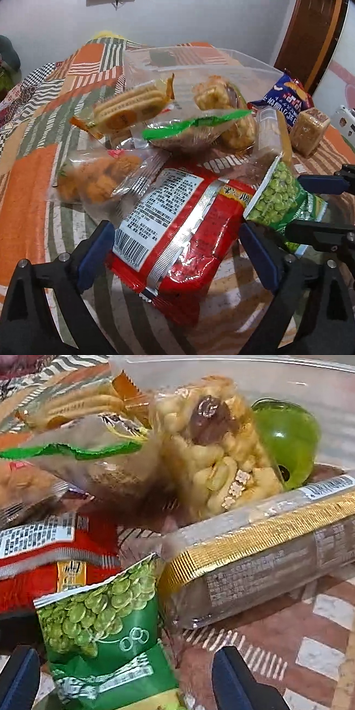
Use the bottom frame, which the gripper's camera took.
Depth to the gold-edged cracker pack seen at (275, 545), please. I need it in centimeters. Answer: 12.4
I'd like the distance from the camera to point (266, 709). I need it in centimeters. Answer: 7.6
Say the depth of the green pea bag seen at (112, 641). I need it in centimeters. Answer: 11.0
